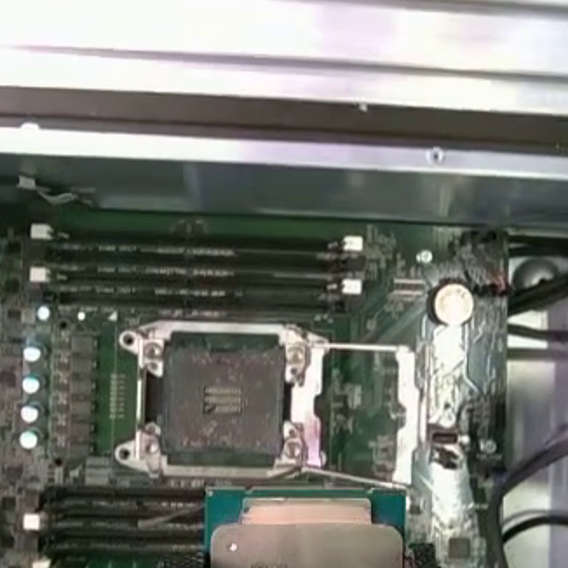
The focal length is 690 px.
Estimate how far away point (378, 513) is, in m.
0.161
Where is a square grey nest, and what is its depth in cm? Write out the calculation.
Pixel: (222, 396)
Edge pixels: (162, 397), (284, 401)
Span in pixels = sqrt((284 - 162)^2 + (401 - 397)^2) = 122 px
Real span ≈ 6.0 cm
Depth = focal length * real span / span in pixels = 690 * 6.0 / 122 = 33.9 cm
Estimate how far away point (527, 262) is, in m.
0.371
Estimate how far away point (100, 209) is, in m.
0.337
